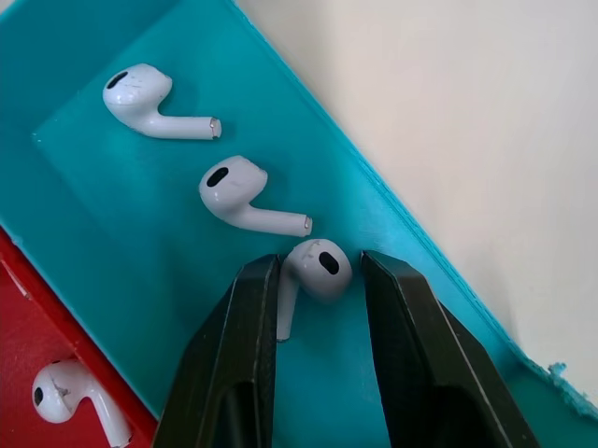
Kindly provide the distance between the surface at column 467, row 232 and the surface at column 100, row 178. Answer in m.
0.108
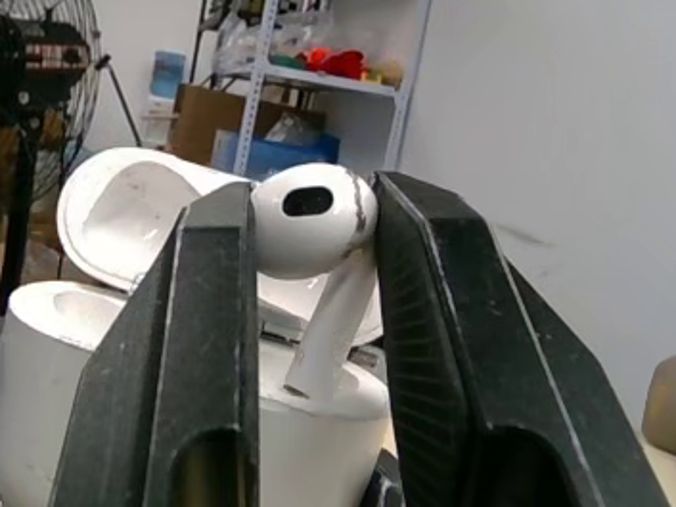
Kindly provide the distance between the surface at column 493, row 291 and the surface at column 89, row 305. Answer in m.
0.092
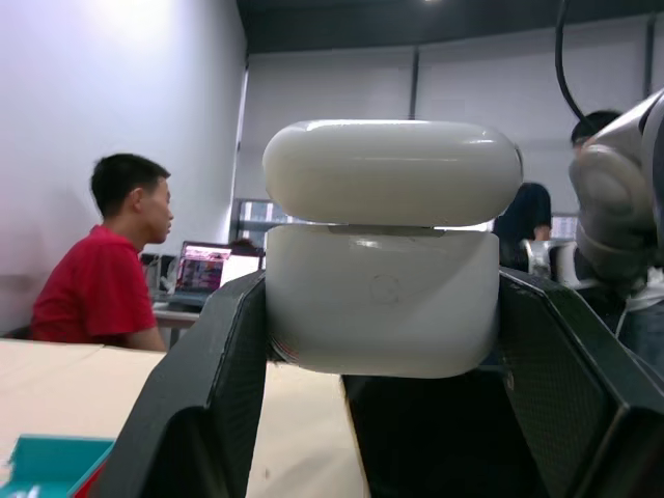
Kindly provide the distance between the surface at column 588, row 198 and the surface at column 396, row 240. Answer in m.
0.257
